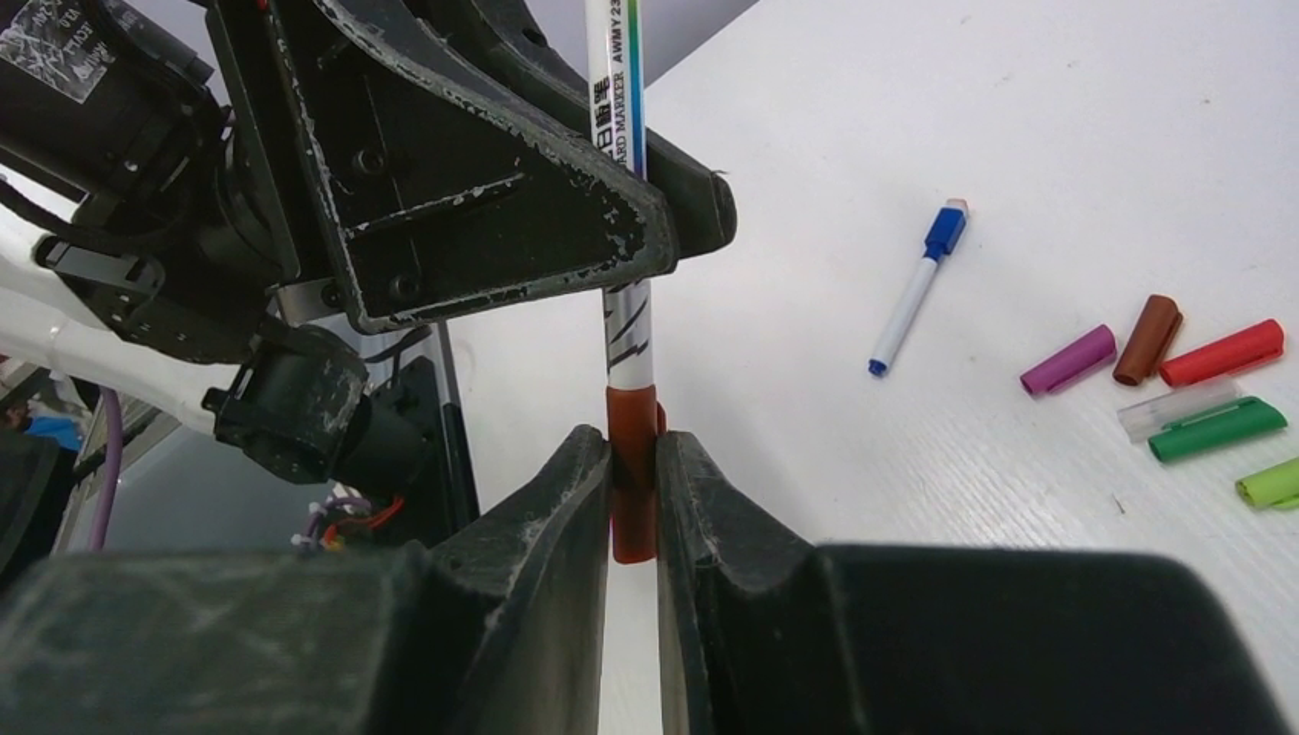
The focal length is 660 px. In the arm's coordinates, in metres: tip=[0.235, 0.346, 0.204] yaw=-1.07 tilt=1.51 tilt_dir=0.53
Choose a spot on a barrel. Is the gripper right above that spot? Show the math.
Barrel: at (628, 334)
Going straight down, the gripper lands at: (633, 445)
Gap right in the picture ≈ 0.013 m
Gap up in the picture ≈ 0.011 m
Picture right, in the arm's axes = (cos(yaw), sin(yaw)) = (cos(-1.07), sin(-1.07)) = (0.480, -0.877)
Picture up, in the arm's axes = (-sin(yaw), cos(yaw)) = (0.877, 0.480)
Move = gap right × picture right + gap up × picture up = 0.013 × (0.480, -0.877) + 0.011 × (0.877, 0.480) = (0.016, -0.006) m
New position = tip + move = (0.235, 0.346) + (0.016, -0.006) = (0.251, 0.340) m
Distance to move = √(0.016² + (-0.006)²) = 0.017 m
Lined up (within 0.02 m)? 0.017 < 0.02, so yes
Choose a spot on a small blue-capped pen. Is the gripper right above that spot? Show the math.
Small blue-capped pen: at (915, 291)
Going straight down, the gripper lands at: (633, 445)
Gap right in the picture ≈ 0.063 m
Gap up in the picture ≈ 0.166 m
Picture right, in the arm's axes = (cos(yaw), sin(yaw)) = (cos(-1.07), sin(-1.07)) = (0.480, -0.877)
Picture up, in the arm's axes = (-sin(yaw), cos(yaw)) = (0.877, 0.480)
Move = gap right × picture right + gap up × picture up = 0.063 × (0.480, -0.877) + 0.166 × (0.877, 0.480) = (0.176, 0.024) m
New position = tip + move = (0.235, 0.346) + (0.176, 0.024) = (0.411, 0.370) m
Distance to move = √(0.176² + 0.024²) = 0.178 m
Lined up (within 0.02 m)? 0.178 ≥ 0.02, so no
